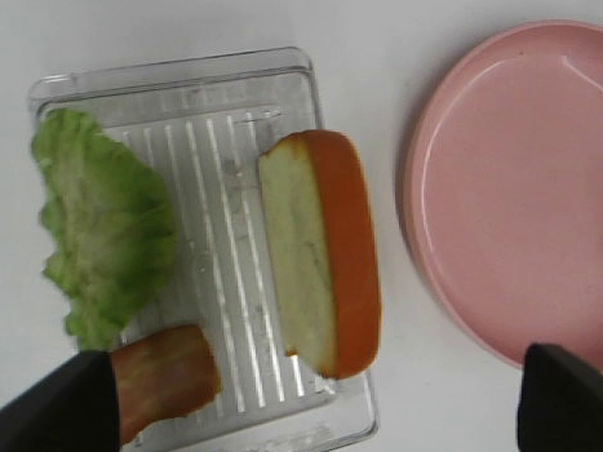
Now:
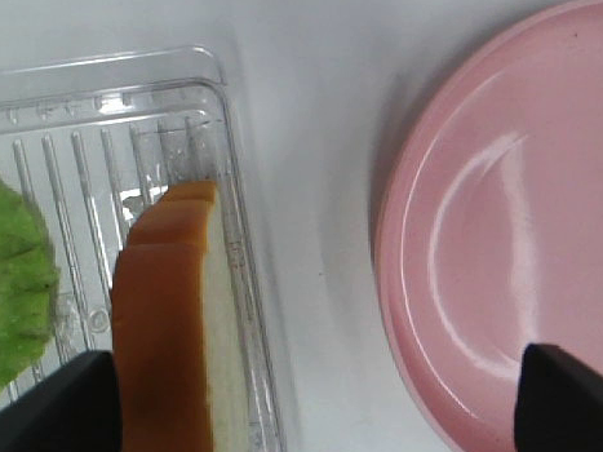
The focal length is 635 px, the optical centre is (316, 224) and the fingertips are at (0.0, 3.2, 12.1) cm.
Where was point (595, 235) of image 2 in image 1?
[547, 191]
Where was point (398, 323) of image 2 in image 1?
[428, 256]
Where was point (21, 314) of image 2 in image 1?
[150, 254]
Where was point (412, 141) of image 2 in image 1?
[422, 128]
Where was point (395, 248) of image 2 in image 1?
[418, 203]
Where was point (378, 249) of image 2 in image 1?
[404, 209]
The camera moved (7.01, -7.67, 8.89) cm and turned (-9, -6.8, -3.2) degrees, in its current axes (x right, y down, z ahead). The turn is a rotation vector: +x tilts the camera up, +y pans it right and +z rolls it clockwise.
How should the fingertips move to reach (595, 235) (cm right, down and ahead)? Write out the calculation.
Same point in image 1: (547, 191)
Lens distortion: small
Corrected for the turn = (547, 191) rotated by (9, 6.8, 3.2) degrees = (647, 101)
Shift in y = 101 − 235 = -134 px
Pixels from centre = 101 − 224 = -123 px
Depth = (focal length × move down − pixels from centre × move ahead) ÷ shift = (635 × (-7.67) − (-123) × 8.89) ÷ (-134) = (-4870.45 − (-1093.47)) ÷ (-134) = -3776.98 ÷ (-134) = 28.2 cm
Right of the camera = (x − centre x) × depth ÷ focal length = (595 − 316) × 28.2 ÷ 635 = 12.4 cm
Down from the camera = (y − centre y) × depth ÷ focal length = (235 − 224) × 28.2 ÷ 635 = 0.5 cm
Offset = (right, down, depth) − fingertips = (12.4, 0.5, 28.2) − (0.0, 3.2, 12.1) = (12.4, -2.7, 16.1) cm
Would the fingertips close on that exact spot? no
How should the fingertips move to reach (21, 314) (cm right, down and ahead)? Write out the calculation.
Same point in image 1: (150, 254)
Lens distortion: small
Corrected for the turn = (150, 254) rotated by (9, 6.8, 3.2) degrees = (229, 147)
Shift in x = 229 − 21 = 208 px
Pixels from centre = 229 − 316 = -87 px
Depth = (focal length × move right − pixels from centre × move ahead) ÷ shift = (635 × 7.01 − (-87) × 8.89) ÷ 208 = (4451.35 − (-773.43)) ÷ 208 = 5224.78 ÷ 208 = 25.1 cm
Right of the camera = (x − centre x) × depth ÷ focal length = (21 − 316) × 25.1 ÷ 635 = -11.7 cm
Down from the camera = (y − centre y) × depth ÷ focal length = (314 − 224) × 25.1 ÷ 635 = 3.6 cm
Offset = (right, down, depth) − fingertips = (-11.7, 3.6, 25.1) − (0.0, 3.2, 12.1) = (-11.7, 0.4, 13.0) cm
Would the fingertips close on that exact spot? no
